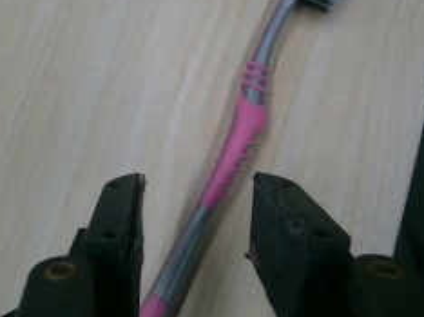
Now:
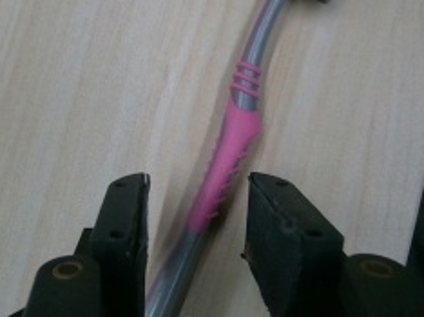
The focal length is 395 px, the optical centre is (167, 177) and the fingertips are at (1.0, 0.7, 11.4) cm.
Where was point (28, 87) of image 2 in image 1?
[59, 81]
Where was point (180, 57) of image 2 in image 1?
[196, 57]
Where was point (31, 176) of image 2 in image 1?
[60, 161]
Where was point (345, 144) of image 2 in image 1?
[342, 136]
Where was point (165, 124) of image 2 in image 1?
[182, 116]
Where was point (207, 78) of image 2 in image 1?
[220, 77]
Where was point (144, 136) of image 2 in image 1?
[162, 127]
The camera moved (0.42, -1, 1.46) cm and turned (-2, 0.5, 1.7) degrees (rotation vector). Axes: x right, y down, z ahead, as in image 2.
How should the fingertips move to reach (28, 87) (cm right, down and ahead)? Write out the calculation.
In image 1: (59, 81)
Lens distortion: small, but the shift is too small to rely on once the turn is undone
Estimated depth ≈ 13.5 cm
Right of the camera = (x - centre x) × depth / focal length = (28 - 167) × 13.5 / 395 = -4.8 cm
Down from the camera = (y - centre y) × depth / focal length = (87 - 177) × 13.5 / 395 = -3.1 cm
From the fingertips = (right, down, depth) - fingertips = (-4.8, -3.1, 13.5) - (1.0, 0.7, 11.4) = (-5.8, -3.8, 2.1) cm
Would closing now pinch that exact spot? no
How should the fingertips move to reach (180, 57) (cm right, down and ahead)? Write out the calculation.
In image 1: (196, 57)
Lens distortion: small
Without the rotation = (196, 57) rotated by (2, -0.5, -1.7) degrees = (189, 41)
Shift in y = 41 - 57 = -16 px
Pixels from centre = 41 - 177 = -136 px
Depth = (focal length × move down - pixels from centre × move ahead) / shift = (395 × (-1) - (-136) × 1.46) / (-16) = (-395 - (-198.56)) / (-16) = -196.44 / (-16) = 12.3 cm
Right of the camera = (x - centre x) × depth / focal length = (180 - 167) × 12.3 / 395 = 0.4 cm
Down from the camera = (y - centre y) × depth / focal length = (57 - 177) × 12.3 / 395 = -3.7 cm
From the fingertips = (right, down, depth) - fingertips = (0.4, -3.7, 12.3) - (1.0, 0.7, 11.4) = (-0.6, -4.4, 0.9) cm
Would closing now pinch that exact spot? no
